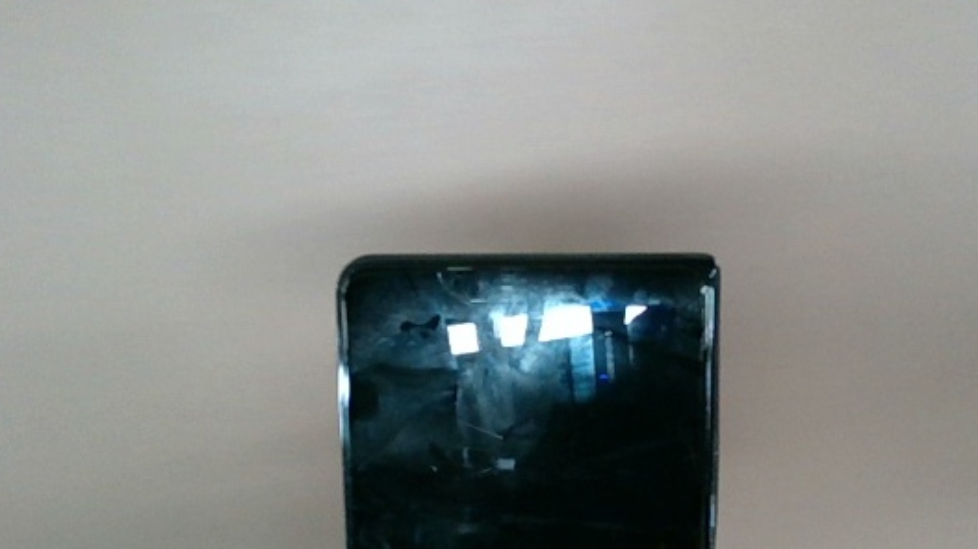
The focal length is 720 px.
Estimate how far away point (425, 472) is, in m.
0.14
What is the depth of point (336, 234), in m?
0.29
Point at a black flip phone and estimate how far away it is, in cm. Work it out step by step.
Position in the image: (527, 395)
Opposite edges: (347, 515), (713, 515)
Apparent size = 713 - 347 = 366 px
Physical size ≈ 7.0 cm
Distance = focal length · physical size / apparent size = 720 · 7.0 / 366 = 13.8 cm
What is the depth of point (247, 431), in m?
0.31
